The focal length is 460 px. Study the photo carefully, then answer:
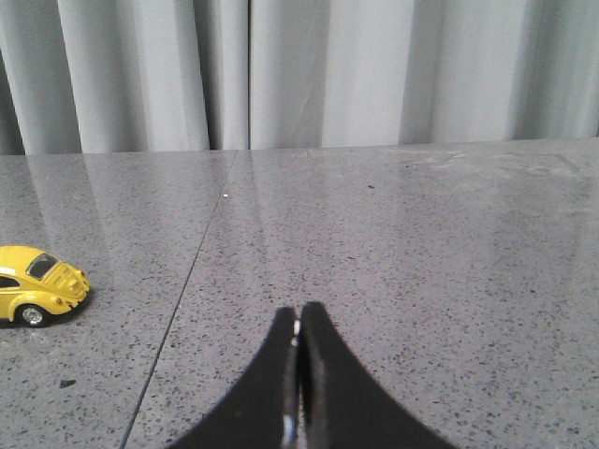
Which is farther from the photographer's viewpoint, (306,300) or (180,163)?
(180,163)

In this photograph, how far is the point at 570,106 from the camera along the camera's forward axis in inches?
27.01

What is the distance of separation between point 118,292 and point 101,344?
2.28 inches

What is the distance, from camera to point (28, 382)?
9.56 inches

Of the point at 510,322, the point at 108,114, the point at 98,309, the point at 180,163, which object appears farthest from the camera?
the point at 108,114

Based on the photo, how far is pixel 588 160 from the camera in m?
0.591

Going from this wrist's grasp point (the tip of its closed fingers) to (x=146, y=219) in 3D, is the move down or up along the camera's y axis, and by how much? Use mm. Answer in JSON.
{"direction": "up", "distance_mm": 26}

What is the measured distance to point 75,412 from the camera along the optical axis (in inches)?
8.77

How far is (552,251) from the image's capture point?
364mm

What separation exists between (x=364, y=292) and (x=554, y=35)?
55.7cm

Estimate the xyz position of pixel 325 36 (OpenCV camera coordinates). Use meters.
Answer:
(0.040, -0.246, 0.644)

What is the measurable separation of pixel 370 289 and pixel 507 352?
0.308 ft

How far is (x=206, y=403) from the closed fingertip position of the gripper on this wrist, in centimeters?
13.4

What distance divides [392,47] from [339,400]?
0.634m

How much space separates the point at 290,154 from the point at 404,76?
0.194 m

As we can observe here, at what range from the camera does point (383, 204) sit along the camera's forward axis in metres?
0.467

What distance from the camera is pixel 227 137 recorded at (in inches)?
27.18

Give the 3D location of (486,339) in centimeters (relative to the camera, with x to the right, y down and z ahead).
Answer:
(10.8, 7.2, 26.5)

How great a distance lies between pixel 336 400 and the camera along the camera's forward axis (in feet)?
0.236

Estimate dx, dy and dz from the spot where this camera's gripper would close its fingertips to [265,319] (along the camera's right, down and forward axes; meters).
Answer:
(-0.023, 0.034, 0.172)

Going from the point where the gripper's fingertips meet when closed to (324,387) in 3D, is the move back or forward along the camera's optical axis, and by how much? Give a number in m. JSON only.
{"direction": "back", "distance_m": 0.040}

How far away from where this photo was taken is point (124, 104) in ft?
2.295

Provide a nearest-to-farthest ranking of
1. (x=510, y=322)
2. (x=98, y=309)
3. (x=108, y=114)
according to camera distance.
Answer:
1. (x=510, y=322)
2. (x=98, y=309)
3. (x=108, y=114)

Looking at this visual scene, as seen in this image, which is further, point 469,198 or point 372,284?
point 469,198

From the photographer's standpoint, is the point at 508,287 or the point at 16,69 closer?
the point at 508,287

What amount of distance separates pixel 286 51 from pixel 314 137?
0.430ft

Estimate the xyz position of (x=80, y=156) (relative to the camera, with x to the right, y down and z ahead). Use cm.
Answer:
(-31.0, -8.2, 66.5)
